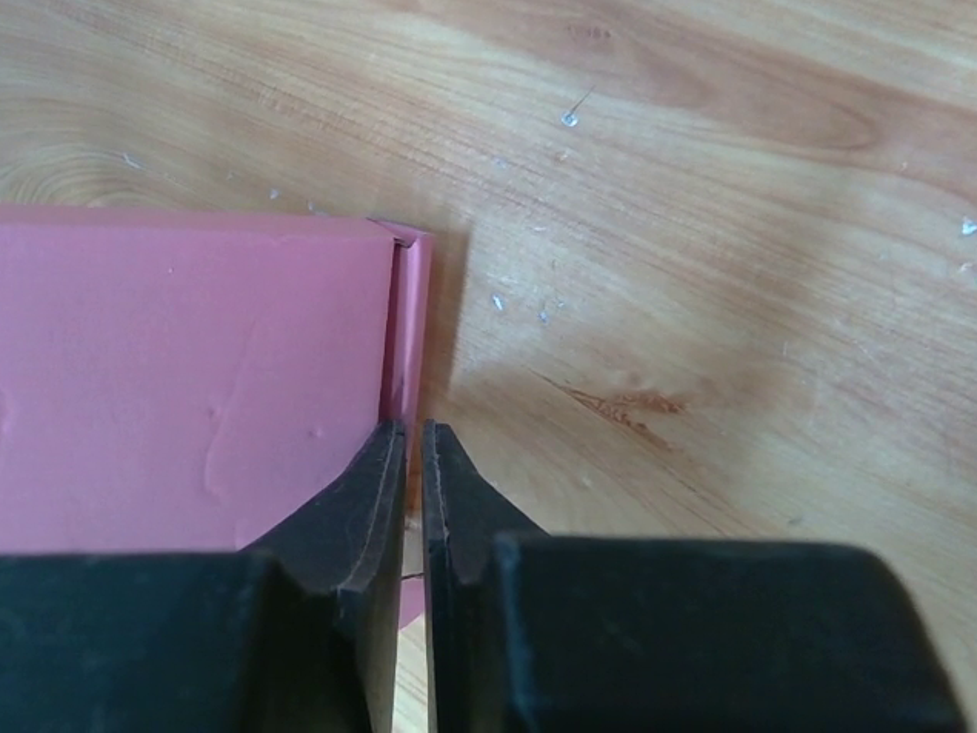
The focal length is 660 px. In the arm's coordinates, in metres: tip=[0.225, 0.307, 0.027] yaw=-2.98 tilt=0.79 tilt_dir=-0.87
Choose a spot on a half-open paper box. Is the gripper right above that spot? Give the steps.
Half-open paper box: pixel (73, 379)
Going straight down, the gripper lands at: (419, 420)
Offset right in the picture ~ -0.046 m
Offset up in the picture ~ 0.019 m
Picture right, in the arm's axes = (cos(yaw), sin(yaw)) = (cos(-2.98), sin(-2.98)) = (-0.987, -0.161)
Picture up, in the arm's axes = (-sin(yaw), cos(yaw)) = (0.161, -0.987)
Move = offset right * picture right + offset up * picture up = -0.046 * (-0.987, -0.161) + 0.019 * (0.161, -0.987) = (0.048, -0.011) m
Goal = tip + move = (0.225, 0.307) + (0.048, -0.011) = (0.273, 0.296) m
Distance to move = sqrt(0.048**2 + (-0.011)**2) = 0.049 m
Lined up (within 0.02 m)? 0.049 >= 0.02, so no
